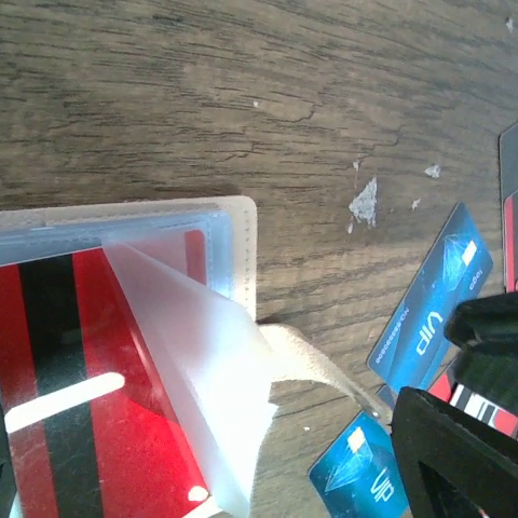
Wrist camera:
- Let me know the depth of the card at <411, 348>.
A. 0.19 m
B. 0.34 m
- A.
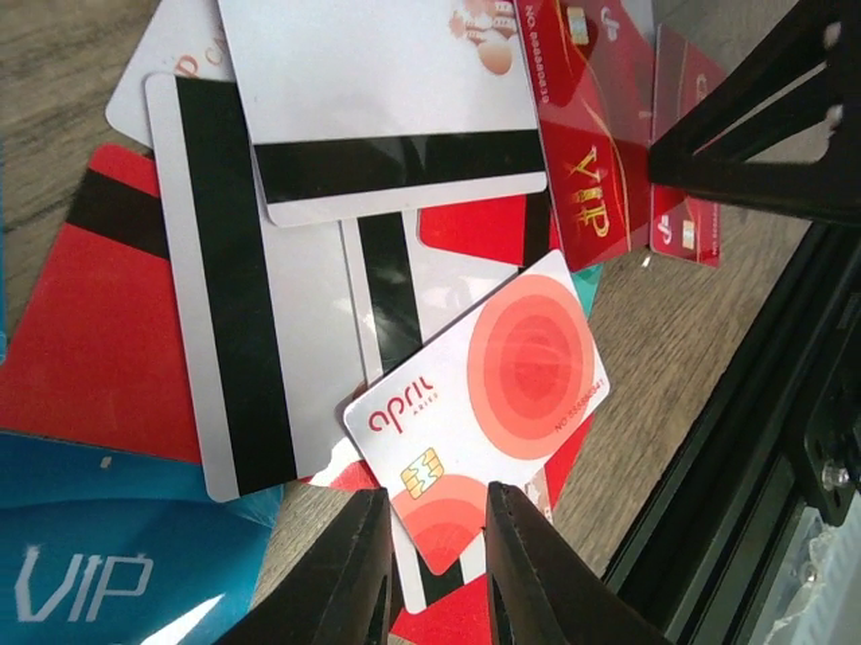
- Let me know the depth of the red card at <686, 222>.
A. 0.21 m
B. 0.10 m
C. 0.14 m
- A.
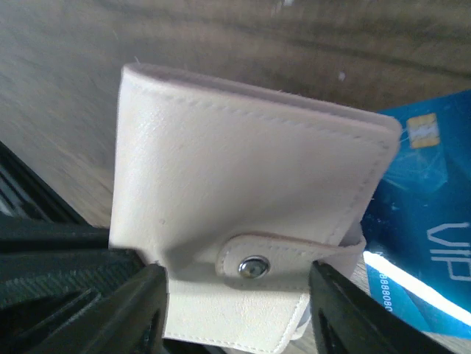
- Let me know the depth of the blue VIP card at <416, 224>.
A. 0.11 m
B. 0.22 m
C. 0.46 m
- A.
